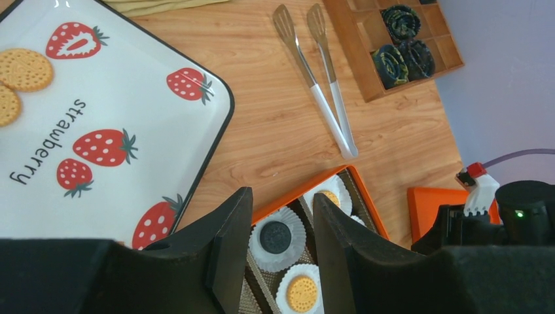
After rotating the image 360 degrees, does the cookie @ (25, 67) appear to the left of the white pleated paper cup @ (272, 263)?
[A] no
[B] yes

B

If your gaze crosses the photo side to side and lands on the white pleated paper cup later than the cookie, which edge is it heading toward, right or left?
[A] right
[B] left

A

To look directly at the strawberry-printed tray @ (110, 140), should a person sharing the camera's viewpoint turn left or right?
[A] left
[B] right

A

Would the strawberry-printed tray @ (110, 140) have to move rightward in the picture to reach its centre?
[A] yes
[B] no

A

